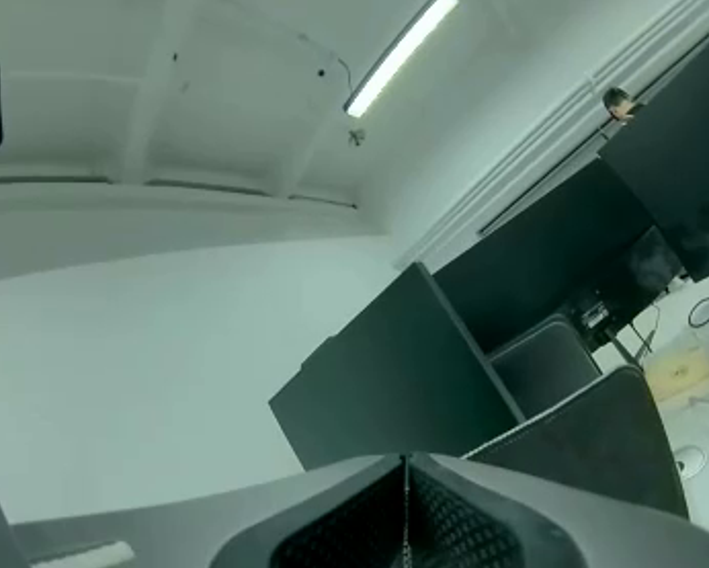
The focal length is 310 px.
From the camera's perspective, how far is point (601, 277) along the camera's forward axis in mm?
578

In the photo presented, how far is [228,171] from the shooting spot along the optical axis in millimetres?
3002

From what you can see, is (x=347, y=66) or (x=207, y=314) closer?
(x=207, y=314)

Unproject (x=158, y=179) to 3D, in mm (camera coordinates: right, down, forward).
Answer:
(-1745, -927, 2523)

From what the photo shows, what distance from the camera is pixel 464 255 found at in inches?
26.69

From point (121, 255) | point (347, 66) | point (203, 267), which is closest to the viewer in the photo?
point (121, 255)

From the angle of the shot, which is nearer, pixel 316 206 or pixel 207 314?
pixel 207 314

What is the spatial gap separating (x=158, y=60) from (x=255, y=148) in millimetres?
1250

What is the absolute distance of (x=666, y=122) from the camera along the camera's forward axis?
0.384 m

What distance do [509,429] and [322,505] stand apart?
12.58 inches

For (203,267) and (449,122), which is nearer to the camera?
(203,267)

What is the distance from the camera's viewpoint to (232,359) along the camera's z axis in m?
1.881

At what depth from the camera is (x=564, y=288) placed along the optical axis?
60.7cm

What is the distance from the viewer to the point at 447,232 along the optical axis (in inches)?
131.75

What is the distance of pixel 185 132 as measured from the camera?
94.10 inches

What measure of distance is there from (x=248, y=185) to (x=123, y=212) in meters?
1.297

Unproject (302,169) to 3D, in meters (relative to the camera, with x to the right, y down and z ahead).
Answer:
(-0.550, -1.173, 3.110)

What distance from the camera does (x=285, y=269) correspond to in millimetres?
2671

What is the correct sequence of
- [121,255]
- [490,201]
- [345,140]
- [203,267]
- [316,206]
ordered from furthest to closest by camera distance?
[316,206] → [345,140] → [490,201] → [203,267] → [121,255]

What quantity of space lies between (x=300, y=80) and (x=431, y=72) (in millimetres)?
1406

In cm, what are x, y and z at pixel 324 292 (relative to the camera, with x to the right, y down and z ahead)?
(-26.4, 7.1, 273.4)

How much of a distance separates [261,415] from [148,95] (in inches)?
93.24

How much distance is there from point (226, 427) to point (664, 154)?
2.066m
